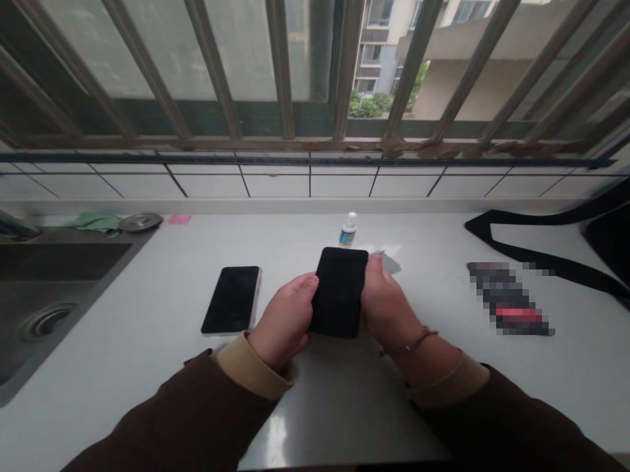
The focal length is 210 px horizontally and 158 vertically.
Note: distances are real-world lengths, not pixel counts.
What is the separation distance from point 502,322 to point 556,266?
236 millimetres

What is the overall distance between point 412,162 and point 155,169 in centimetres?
54.4

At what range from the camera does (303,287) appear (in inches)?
11.40

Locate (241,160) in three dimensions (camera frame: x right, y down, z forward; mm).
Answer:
(-152, -206, 436)

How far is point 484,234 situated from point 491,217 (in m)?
0.07

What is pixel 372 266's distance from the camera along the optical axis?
290 mm

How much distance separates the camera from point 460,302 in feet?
1.17

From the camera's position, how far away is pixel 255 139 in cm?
41.5

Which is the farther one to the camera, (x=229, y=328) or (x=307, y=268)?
(x=307, y=268)

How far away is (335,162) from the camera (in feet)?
1.45

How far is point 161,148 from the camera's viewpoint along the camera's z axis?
1.369 feet

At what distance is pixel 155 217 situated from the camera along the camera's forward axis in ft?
1.70

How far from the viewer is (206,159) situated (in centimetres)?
43.2

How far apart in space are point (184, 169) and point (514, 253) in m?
0.75

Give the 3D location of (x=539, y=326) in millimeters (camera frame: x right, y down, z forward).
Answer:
(336, 181, 310)

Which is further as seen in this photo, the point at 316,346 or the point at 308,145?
the point at 308,145

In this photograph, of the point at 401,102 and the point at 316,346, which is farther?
the point at 401,102

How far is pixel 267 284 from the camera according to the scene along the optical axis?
1.263ft

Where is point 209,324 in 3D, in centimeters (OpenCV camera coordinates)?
(-15.4, 17.2, 30.7)

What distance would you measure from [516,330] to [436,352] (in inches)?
8.30

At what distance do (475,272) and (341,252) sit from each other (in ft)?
0.92
